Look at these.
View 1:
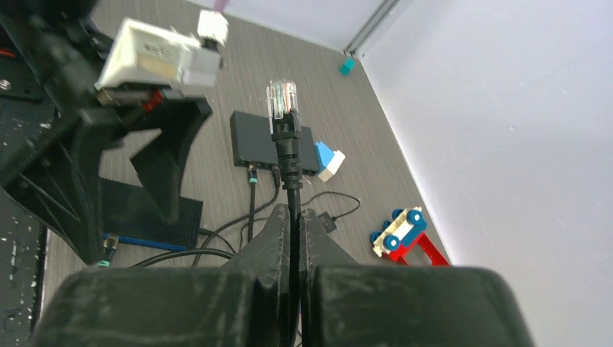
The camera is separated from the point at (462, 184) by 0.700 m.
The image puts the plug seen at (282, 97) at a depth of 0.130 m.
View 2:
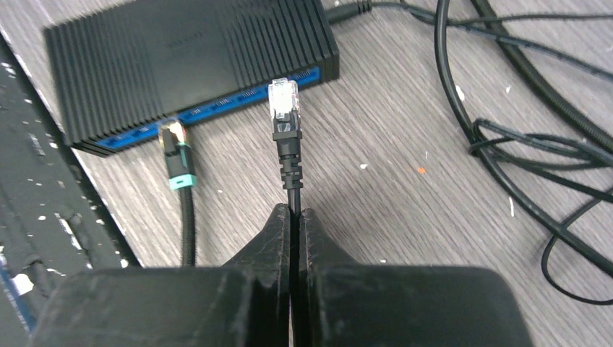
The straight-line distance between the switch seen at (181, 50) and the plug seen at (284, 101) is 0.065 m.
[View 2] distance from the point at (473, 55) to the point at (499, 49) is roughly 0.014 m
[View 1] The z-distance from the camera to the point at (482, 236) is 0.663 m.
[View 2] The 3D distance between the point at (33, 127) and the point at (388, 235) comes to 0.211 m.
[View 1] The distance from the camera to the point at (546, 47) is 0.584 m.
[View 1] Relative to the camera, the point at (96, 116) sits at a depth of 0.182 m.
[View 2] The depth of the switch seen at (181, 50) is 0.154 m.
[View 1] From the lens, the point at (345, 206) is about 0.599 m away.
